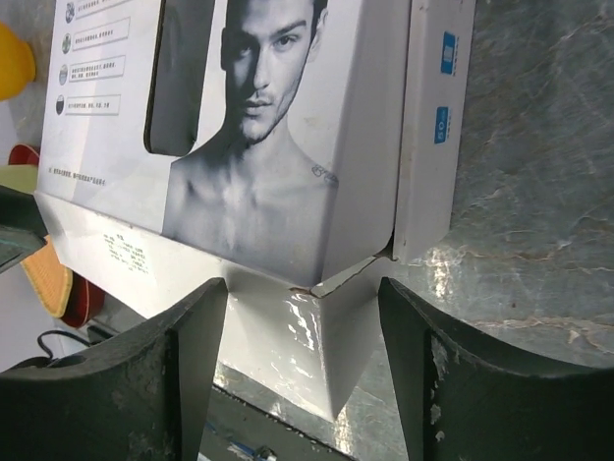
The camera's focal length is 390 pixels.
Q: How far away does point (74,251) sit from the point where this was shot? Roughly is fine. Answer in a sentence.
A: It's 25 centimeters away.
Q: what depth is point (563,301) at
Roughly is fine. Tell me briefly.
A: About 18 centimeters from the camera.
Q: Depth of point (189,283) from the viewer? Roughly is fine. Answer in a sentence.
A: That's 17 centimeters.
